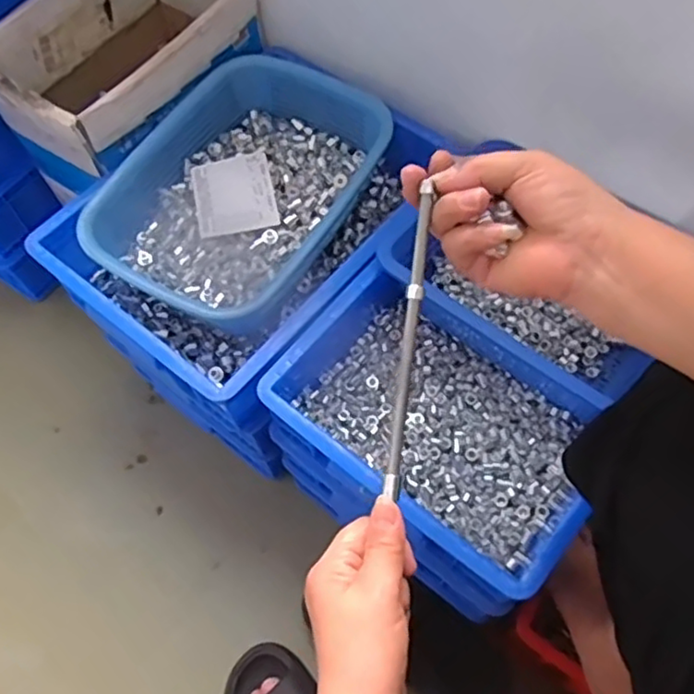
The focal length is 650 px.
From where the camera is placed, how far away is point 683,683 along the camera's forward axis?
405 mm

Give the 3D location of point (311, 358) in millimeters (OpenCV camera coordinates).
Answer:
(-39, 13, 710)

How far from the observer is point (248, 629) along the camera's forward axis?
2.545 feet

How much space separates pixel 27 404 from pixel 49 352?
0.088 metres

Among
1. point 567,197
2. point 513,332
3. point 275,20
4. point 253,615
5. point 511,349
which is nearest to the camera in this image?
point 567,197

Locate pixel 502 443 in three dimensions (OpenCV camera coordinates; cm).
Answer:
(15.6, 9.6, 64.6)

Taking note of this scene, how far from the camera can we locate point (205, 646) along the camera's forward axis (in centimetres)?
76.9

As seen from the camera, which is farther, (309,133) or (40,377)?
(40,377)

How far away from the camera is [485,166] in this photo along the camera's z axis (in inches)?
14.72

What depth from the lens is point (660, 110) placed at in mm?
635

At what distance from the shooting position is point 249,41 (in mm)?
823

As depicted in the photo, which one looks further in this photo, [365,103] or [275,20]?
[275,20]

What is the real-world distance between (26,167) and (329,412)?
0.567 m

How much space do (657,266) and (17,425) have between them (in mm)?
893

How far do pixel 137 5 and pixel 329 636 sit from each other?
0.876 metres

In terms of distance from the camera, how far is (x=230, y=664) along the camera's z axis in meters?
0.754

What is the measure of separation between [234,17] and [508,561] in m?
0.674

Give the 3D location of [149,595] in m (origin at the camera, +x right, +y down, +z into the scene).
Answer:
(-0.245, 0.309, 0.802)

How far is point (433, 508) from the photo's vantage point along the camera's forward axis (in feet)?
2.071

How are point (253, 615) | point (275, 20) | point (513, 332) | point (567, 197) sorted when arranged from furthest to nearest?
point (275, 20), point (253, 615), point (513, 332), point (567, 197)

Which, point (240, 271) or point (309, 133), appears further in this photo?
point (309, 133)

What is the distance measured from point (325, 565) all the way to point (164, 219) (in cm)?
50.7

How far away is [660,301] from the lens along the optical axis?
1.139 ft
